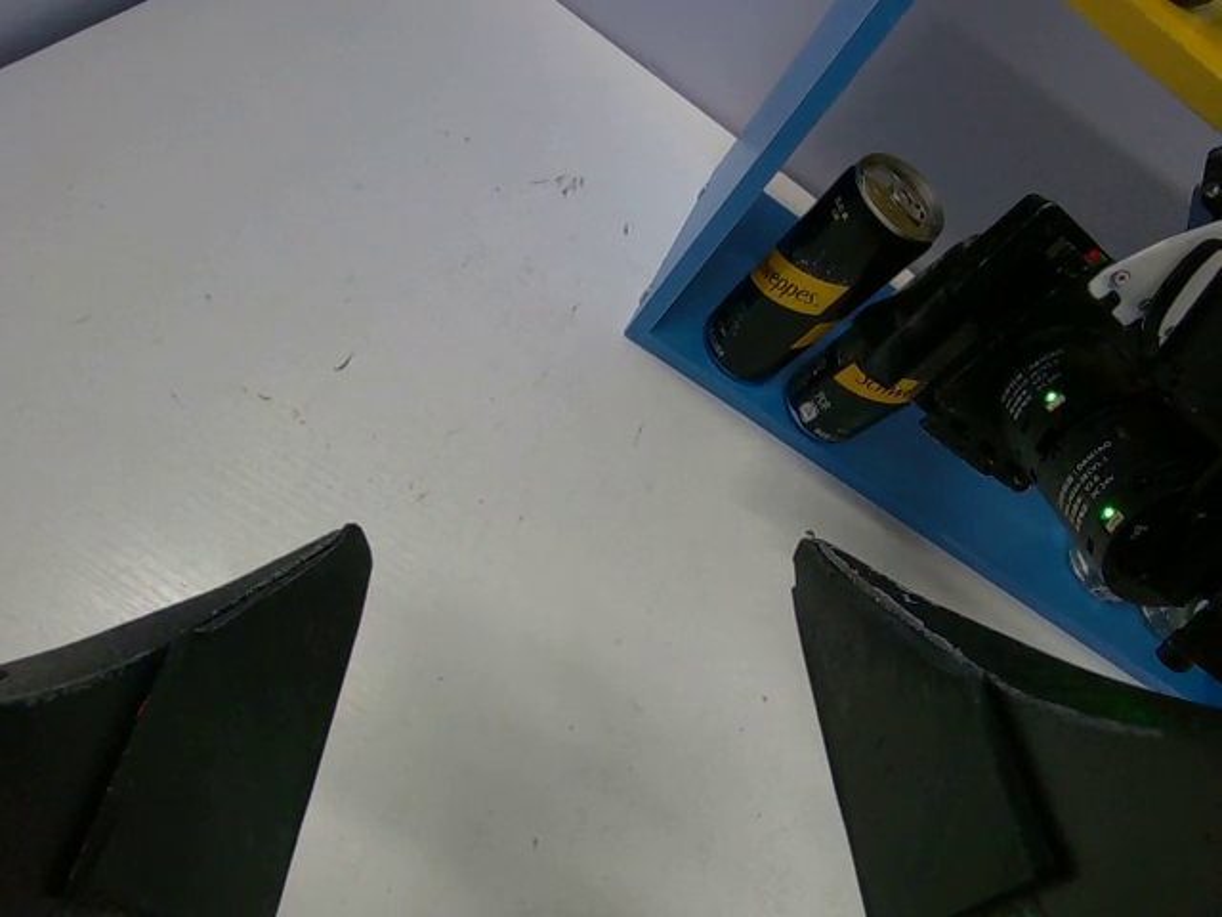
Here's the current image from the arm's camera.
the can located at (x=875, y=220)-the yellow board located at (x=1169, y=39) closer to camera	the yellow board
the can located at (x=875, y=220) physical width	0.053 meters
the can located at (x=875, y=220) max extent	0.149 meters
